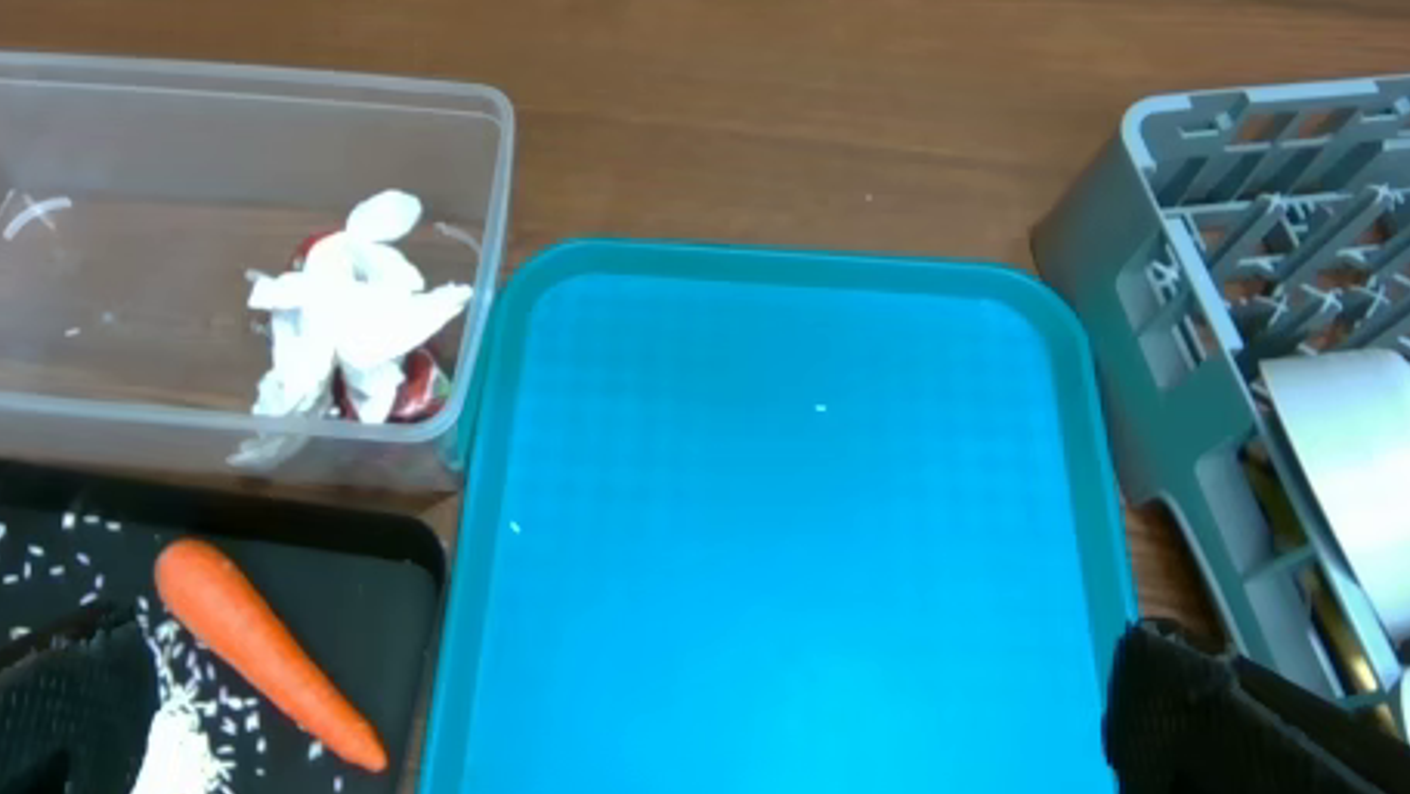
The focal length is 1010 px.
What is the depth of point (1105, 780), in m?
0.41
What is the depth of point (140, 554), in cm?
46.4
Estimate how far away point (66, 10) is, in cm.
64.8
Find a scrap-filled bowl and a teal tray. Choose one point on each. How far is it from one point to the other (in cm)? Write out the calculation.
Scrap-filled bowl: at (44, 208), depth ≈ 56.2 cm
Teal tray: at (793, 603), depth ≈ 45.5 cm
Offset in the image plane ≈ 44.6 cm
Depth offset = 56.2 - 45.5 = 10.7 cm
Straight-line distance = sqrt(offset in the image plane^2 + depth offset^2) = sqrt(44.6^2 + 10.7^2) = 45.9 cm
